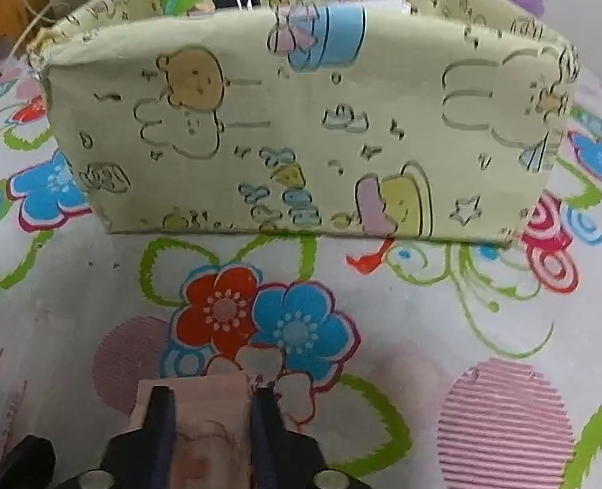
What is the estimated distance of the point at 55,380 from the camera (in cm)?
13.0

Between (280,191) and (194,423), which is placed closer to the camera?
(194,423)

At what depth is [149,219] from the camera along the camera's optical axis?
0.561 feet

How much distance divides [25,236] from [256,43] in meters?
0.16

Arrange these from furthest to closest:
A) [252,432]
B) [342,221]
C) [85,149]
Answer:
[342,221] > [85,149] > [252,432]

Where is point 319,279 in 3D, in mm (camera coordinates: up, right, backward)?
(-14, 7, -164)

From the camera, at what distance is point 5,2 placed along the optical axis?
0.43 m

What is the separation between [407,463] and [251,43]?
13.4 cm

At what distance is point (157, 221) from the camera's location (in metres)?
0.17

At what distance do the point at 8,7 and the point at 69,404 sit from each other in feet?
2.02

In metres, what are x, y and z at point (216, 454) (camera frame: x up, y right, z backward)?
(-0.061, -0.023, -0.109)

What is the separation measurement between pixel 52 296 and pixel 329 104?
137 millimetres

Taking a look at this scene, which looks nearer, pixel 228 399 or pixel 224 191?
pixel 228 399

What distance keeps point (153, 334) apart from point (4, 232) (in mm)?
120

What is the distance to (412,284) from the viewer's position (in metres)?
0.16

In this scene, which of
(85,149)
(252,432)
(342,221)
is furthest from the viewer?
(342,221)

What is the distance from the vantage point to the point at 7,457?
0.281 ft

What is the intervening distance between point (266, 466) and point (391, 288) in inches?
3.66

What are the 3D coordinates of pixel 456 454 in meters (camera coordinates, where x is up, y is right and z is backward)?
(-0.065, 0.054, -0.118)

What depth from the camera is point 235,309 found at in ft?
0.51

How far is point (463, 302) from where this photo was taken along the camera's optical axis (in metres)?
0.16

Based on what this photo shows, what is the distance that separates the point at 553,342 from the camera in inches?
5.78
